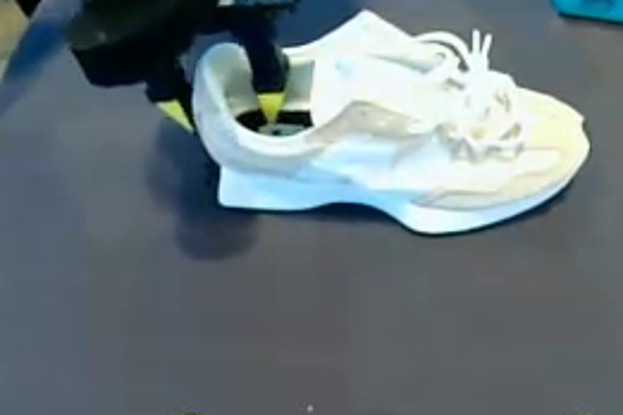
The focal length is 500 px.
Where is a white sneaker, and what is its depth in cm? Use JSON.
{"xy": [402, 125], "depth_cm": 29.4}
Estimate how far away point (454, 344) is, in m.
0.340
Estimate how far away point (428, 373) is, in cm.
33.3
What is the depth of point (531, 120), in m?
0.331
